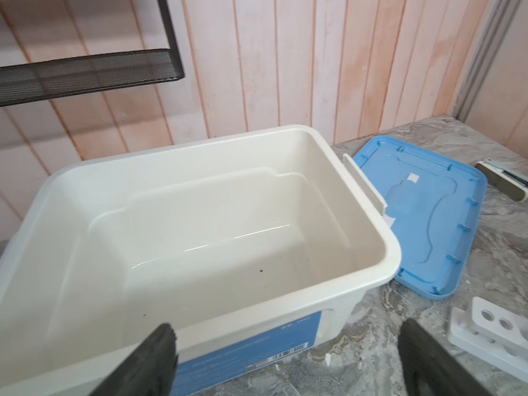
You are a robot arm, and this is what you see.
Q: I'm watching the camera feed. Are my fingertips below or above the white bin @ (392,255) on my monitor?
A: Below.
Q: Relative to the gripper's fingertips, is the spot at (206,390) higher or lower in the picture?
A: Lower.
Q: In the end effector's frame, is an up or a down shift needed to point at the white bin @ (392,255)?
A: Down.
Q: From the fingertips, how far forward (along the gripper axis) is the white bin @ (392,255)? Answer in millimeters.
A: 116mm.
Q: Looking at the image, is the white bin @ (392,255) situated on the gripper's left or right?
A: Right.
